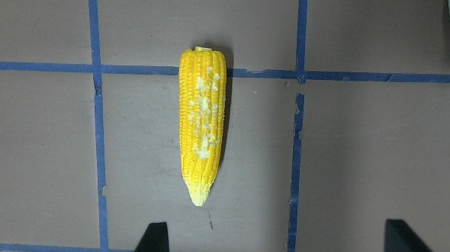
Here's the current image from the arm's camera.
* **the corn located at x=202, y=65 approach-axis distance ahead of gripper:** 21.6 cm.
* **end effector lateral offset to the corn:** 5.8 cm left.
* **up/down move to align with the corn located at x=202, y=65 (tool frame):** 7.4 cm up.
